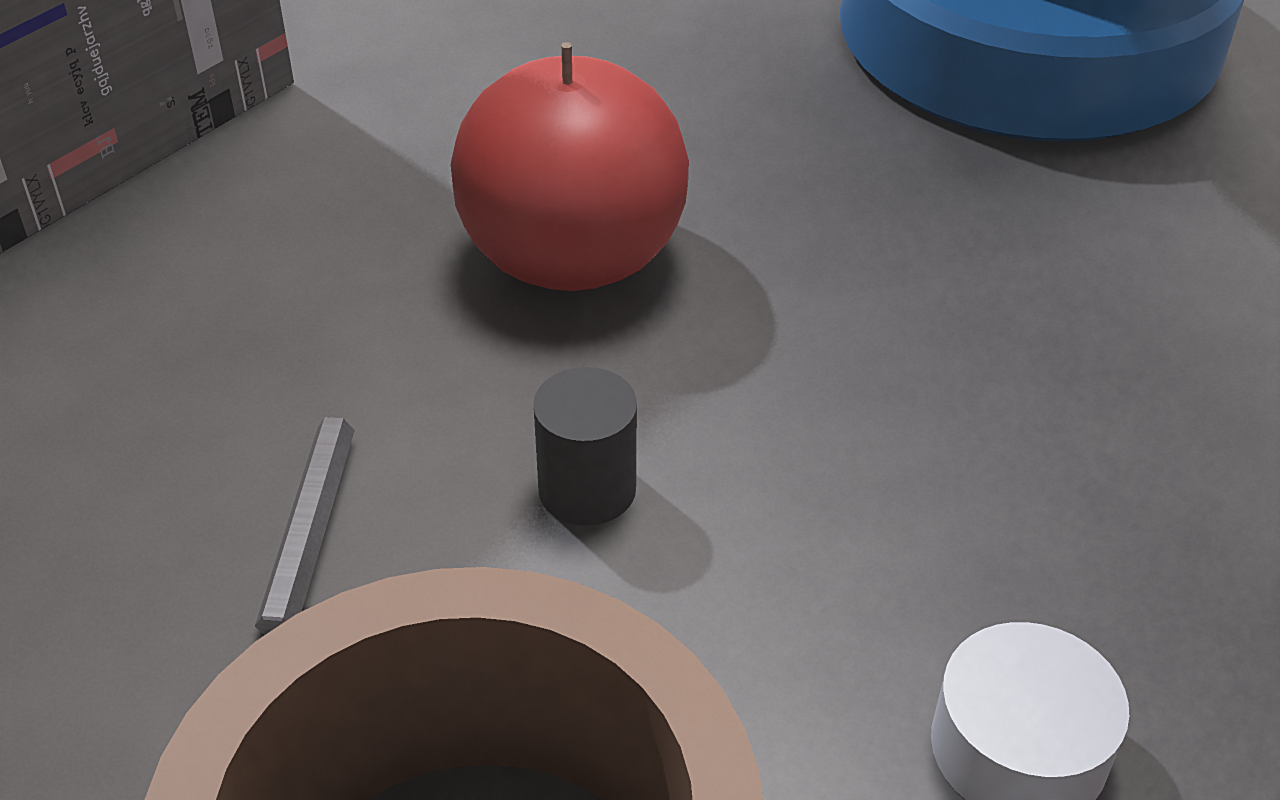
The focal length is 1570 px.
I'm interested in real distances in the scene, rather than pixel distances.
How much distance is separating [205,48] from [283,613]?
188 millimetres

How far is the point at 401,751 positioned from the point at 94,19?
8.57 inches

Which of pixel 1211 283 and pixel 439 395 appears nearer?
pixel 439 395

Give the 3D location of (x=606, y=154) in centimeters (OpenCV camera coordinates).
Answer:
(-0.8, -5.8, 37.0)

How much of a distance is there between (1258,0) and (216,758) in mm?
416

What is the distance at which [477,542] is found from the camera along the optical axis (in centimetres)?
34.9

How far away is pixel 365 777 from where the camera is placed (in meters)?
0.30

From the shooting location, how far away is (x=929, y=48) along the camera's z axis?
1.465ft

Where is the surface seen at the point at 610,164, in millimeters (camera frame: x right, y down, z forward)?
(-7, -55, 370)

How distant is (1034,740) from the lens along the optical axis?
294mm

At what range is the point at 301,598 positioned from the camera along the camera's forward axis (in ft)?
1.09

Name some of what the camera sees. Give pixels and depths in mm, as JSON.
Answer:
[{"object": "cap", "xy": [1028, 716], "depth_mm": 298}]

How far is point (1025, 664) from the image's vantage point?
12.04 inches

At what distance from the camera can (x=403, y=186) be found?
43.9 centimetres

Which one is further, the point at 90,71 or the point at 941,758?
the point at 90,71

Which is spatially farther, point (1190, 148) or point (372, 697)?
point (1190, 148)

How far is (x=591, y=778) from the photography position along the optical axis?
11.87 inches

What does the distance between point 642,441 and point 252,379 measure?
0.319ft
